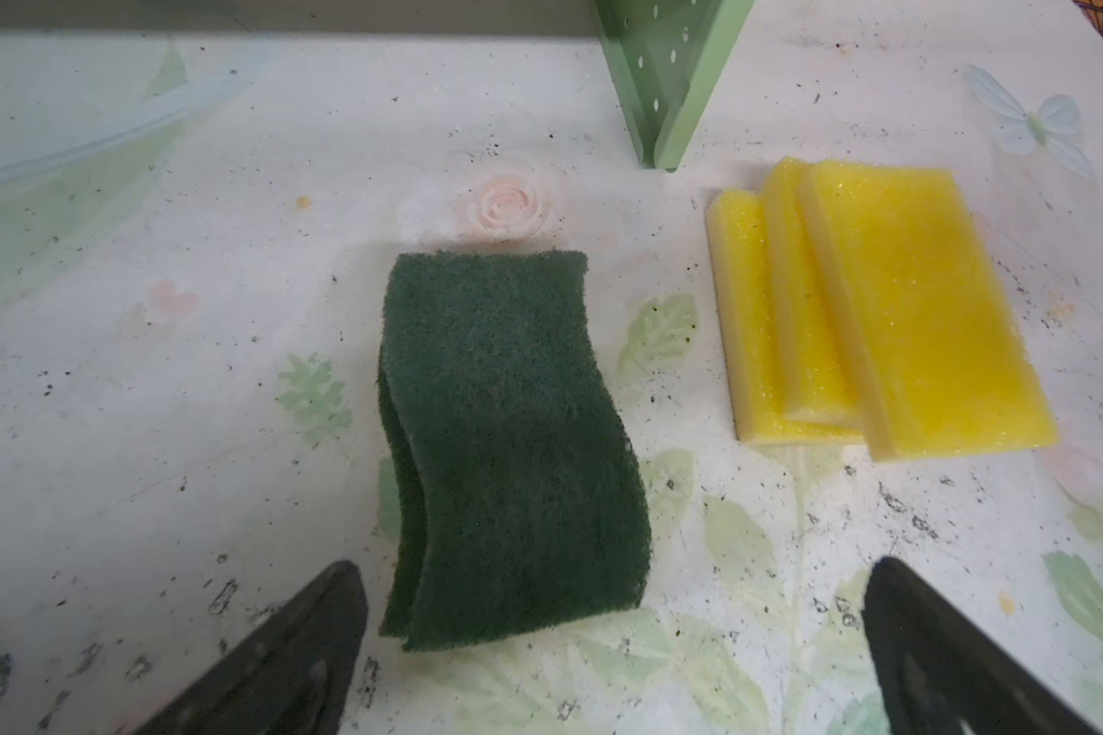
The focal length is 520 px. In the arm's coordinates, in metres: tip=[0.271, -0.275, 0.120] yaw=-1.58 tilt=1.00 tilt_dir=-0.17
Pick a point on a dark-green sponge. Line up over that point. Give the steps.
Dark-green sponge: at (526, 534)
Spot straight below the gripper: (562, 602)
Error right in the image ≈ -0.012 m
Error up in the image ≈ 0.016 m
Image right, in the arm's axes = (cos(yaw), sin(yaw)) = (cos(-1.58), sin(-1.58)) = (-0.009, -1.000)
Image up, in the arm's axes = (-sin(yaw), cos(yaw)) = (1.000, -0.009)
Move = error right × image right + error up × image up = -0.012 × (-0.009, -1.000) + 0.016 × (1.000, -0.009) = (0.016, 0.012) m
Target = tip + move = (0.271, -0.275) + (0.016, 0.012) = (0.287, -0.263) m
Distance to move = √(0.016² + 0.012²) = 0.02000 m
Lined up already (within 0.02 m)? 0.02000 ≥ 0.02, so no
